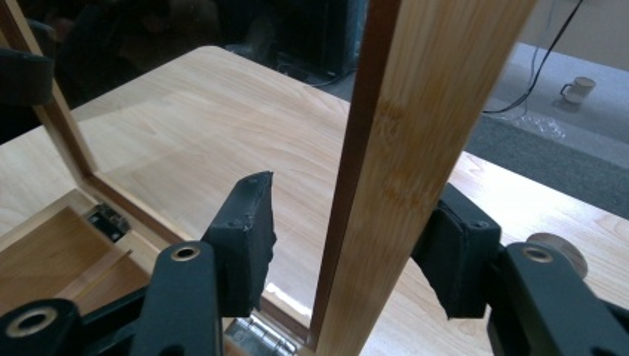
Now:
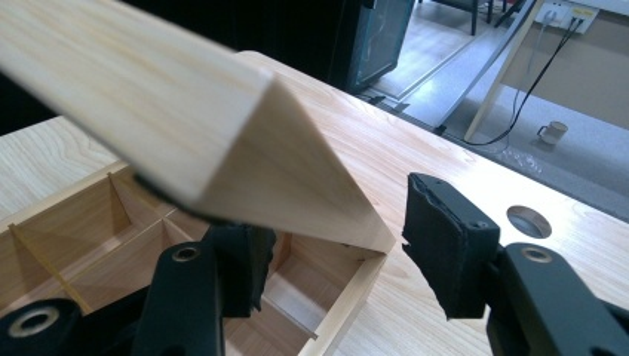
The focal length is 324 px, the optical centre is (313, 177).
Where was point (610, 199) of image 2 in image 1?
out of view
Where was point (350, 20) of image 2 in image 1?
out of view
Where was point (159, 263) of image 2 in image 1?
on the gripper
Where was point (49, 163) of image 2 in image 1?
out of view
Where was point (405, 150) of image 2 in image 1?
hidden
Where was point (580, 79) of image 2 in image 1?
[613, 28]
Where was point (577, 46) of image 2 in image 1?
out of view
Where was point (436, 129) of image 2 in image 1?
hidden
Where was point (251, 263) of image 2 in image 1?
on the gripper
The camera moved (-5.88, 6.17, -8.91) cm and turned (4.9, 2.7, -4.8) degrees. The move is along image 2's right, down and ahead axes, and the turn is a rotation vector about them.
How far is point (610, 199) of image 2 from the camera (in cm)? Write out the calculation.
Match in image 1: out of view, so can't triangulate
Depth ≈ 146.7 cm
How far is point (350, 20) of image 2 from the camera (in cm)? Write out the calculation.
Match in image 1: out of view, so can't triangulate
Depth ≈ 140.3 cm
